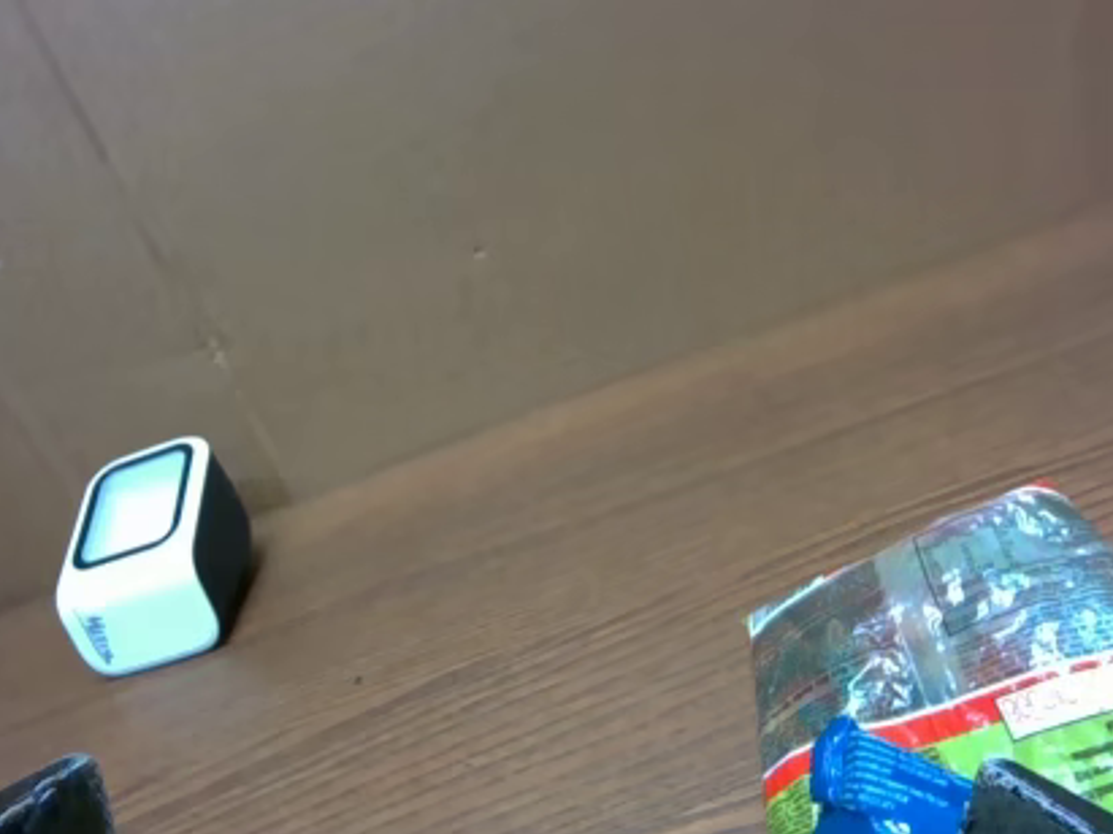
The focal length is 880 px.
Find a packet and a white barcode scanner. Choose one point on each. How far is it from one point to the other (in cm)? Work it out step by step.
Packet: pixel (992, 645), depth ≈ 25.9 cm
White barcode scanner: pixel (155, 567), depth ≈ 48.6 cm
Offset across the image ≈ 34.4 cm
Depth offset = 48.6 - 25.9 = 22.7 cm
Distance = √(offset across the image² + depth offset²) = √(34.4² + 22.7²) = 41.2 cm
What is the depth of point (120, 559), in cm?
49.9
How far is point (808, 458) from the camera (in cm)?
46.1
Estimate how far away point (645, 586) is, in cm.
41.8
